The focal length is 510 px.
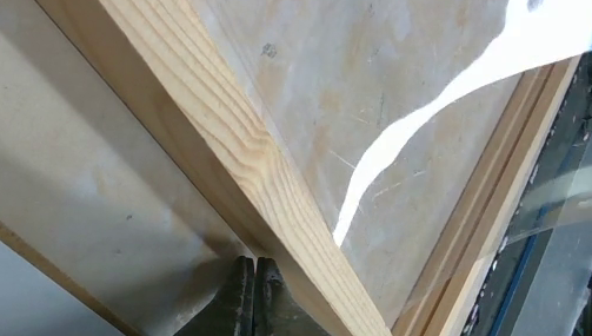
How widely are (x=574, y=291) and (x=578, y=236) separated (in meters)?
0.142

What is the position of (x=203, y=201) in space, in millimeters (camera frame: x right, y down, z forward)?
(-25, 9, 132)

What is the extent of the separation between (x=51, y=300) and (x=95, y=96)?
4.2cm

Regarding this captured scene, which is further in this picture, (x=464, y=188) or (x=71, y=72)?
(x=464, y=188)

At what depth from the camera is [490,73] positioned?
0.284 meters

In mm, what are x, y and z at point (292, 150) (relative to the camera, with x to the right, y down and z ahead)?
(-1, -5, 160)

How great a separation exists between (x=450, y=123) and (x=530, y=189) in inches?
7.44

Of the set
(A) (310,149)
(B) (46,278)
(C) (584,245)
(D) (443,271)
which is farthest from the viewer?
(C) (584,245)

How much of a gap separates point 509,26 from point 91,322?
0.268 m

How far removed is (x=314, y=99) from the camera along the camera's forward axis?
0.538 ft

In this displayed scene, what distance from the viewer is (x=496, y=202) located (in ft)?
0.965

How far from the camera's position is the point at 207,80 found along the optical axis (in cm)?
9.9

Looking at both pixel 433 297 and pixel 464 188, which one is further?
pixel 464 188

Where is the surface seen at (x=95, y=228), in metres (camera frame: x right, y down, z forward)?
(-0.044, 0.013, 0.107)

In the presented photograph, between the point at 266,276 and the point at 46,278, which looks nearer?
the point at 46,278

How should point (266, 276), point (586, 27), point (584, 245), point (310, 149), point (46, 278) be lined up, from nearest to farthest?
point (46, 278) < point (266, 276) < point (310, 149) < point (586, 27) < point (584, 245)

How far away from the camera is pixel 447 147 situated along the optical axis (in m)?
0.262

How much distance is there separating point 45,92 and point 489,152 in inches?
10.49

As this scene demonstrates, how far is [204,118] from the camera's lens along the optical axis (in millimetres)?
100

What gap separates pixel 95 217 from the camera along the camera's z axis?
0.351 feet

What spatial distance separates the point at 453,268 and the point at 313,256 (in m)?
0.156

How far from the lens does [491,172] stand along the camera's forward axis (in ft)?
0.994

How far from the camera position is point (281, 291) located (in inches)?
4.49
